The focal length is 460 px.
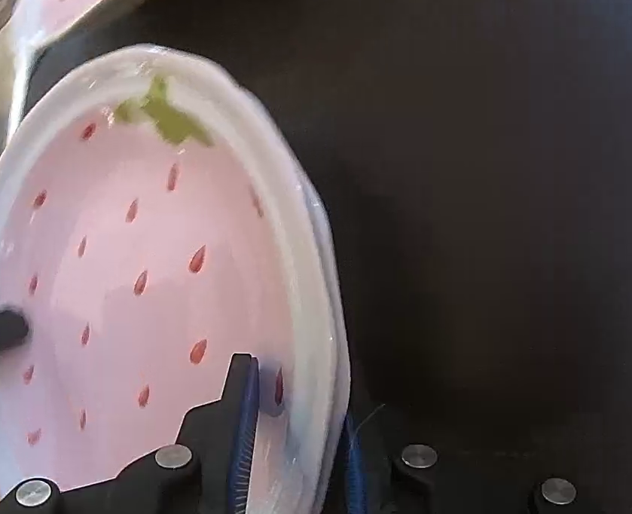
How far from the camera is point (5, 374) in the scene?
0.18 m

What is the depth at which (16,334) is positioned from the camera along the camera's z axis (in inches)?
7.11

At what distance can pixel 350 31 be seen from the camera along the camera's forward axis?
14.5 cm

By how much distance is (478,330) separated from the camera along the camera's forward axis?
119 mm

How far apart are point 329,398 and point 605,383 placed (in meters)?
0.07

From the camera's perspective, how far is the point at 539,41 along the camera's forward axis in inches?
4.51

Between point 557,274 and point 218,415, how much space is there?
0.297ft

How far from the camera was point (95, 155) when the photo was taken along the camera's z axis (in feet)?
0.54

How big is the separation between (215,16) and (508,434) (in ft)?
0.62

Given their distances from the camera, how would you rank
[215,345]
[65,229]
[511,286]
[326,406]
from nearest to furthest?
[326,406]
[511,286]
[215,345]
[65,229]

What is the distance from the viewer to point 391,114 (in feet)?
0.45

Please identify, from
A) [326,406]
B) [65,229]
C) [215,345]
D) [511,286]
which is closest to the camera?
[326,406]

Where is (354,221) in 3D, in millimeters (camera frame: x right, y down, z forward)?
(12, -11, 140)

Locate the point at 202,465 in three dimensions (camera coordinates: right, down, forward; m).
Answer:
(-0.021, 0.040, 0.080)

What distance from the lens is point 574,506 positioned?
0.208 ft

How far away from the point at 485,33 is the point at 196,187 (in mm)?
103

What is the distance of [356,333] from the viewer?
13.6cm

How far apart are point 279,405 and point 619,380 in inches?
3.50

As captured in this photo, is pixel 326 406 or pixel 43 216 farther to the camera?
pixel 43 216

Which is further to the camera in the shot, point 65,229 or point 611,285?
point 65,229

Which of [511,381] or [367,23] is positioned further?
[367,23]

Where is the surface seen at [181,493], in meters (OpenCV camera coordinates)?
(-0.024, 0.043, 0.073)

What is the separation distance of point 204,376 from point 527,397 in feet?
0.31
